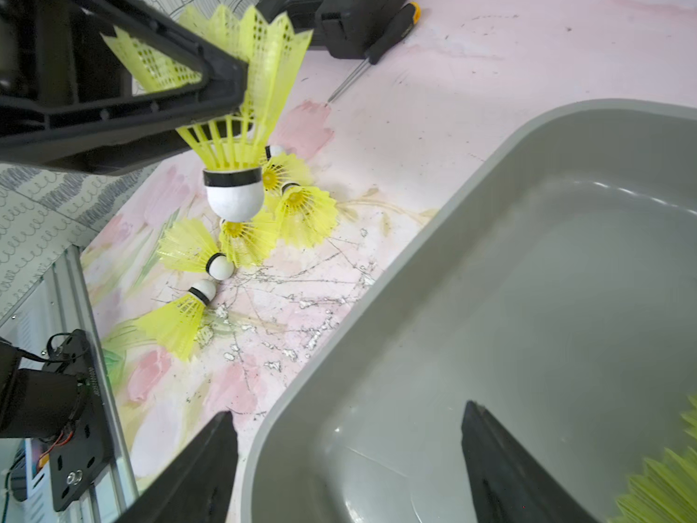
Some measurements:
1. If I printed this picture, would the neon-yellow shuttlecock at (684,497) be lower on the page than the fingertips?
yes
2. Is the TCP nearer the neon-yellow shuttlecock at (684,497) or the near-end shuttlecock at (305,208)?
the neon-yellow shuttlecock
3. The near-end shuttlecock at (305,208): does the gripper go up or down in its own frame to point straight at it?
down
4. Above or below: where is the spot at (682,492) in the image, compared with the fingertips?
below
